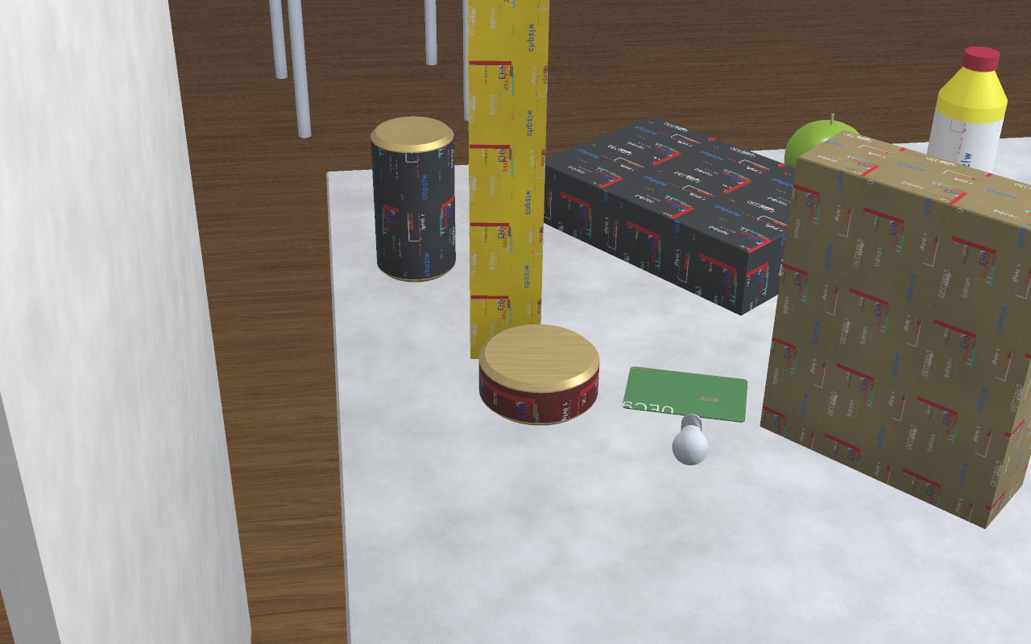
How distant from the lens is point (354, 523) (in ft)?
2.580

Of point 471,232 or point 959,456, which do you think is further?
point 471,232

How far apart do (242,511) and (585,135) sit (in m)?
1.411

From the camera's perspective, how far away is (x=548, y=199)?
1122 millimetres

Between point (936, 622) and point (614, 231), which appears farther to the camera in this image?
point (614, 231)

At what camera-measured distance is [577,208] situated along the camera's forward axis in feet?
3.607

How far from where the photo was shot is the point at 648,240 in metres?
1.049

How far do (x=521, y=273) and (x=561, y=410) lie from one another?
107 millimetres

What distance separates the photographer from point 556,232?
1125mm

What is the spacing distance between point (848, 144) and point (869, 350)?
0.129m

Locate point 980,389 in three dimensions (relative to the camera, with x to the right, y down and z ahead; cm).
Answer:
(27.5, 4.0, 75.1)

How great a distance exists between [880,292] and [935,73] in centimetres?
265.3

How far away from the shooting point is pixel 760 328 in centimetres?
98.9

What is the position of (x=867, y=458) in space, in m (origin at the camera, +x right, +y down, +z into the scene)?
(0.229, 0.089, 0.827)

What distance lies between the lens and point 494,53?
823mm

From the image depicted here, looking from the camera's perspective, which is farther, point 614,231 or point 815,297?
point 614,231

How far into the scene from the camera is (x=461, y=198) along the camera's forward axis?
1181 millimetres
